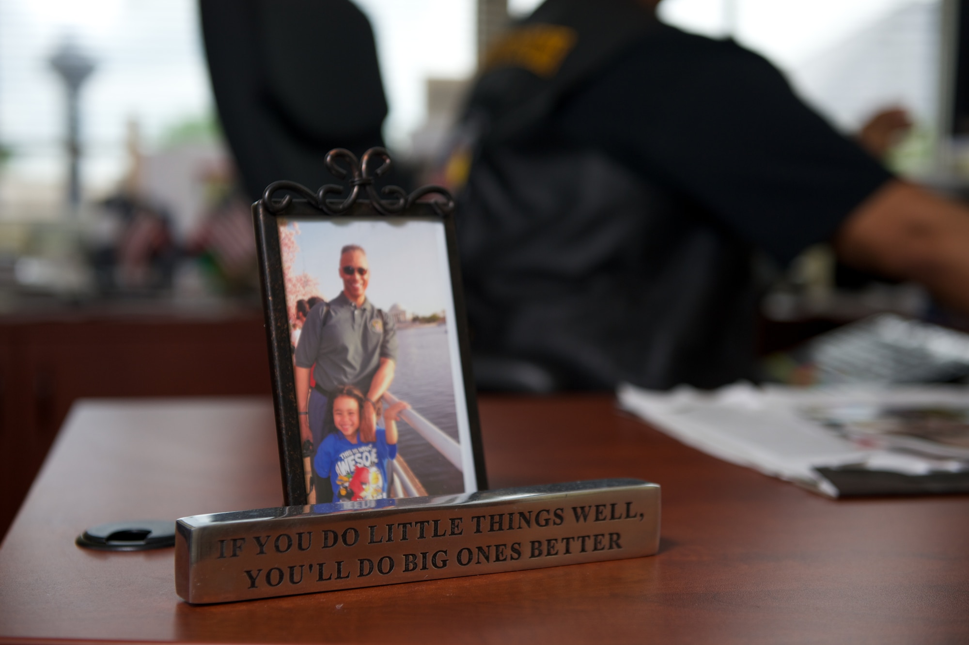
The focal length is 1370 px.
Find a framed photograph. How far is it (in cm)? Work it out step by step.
Pixel: (366, 340)
Edge pixels: (337, 151), (389, 497)
Span in pixels = √((389 − 337)² + (497 − 151)²) = 350 px
Actual span ≈ 17.8 cm
Depth = focal length × actual span ÷ span in pixels = 1370 × 17.8 ÷ 350 = 69.7 cm
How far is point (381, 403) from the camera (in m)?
0.692
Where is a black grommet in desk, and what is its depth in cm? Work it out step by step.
Pixel: (129, 536)
Edge pixels: (74, 541), (174, 533)
Span in pixels = √((174 − 74)² + (541 − 533)²) = 100 px
Actual span ≈ 5.1 cm
Depth = focal length × actual span ÷ span in pixels = 1370 × 5.1 ÷ 100 = 69.9 cm
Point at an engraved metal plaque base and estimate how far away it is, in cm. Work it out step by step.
Pixel: (412, 538)
Edge pixels: (175, 561), (656, 514)
Span in pixels = √((656 − 175)² + (561 − 514)²) = 483 px
Actual span ≈ 22.2 cm
Depth = focal length × actual span ÷ span in pixels = 1370 × 22.2 ÷ 483 = 63.0 cm
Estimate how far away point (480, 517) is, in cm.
63.7
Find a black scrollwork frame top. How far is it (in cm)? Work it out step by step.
Pixel: (356, 188)
Edge pixels: (265, 188), (449, 194)
Span in pixels = √((449 − 265)² + (194 − 188)²) = 184 px
Actual span ≈ 9.5 cm
Depth = focal length × actual span ÷ span in pixels = 1370 × 9.5 ÷ 184 = 70.7 cm
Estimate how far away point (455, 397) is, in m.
0.718
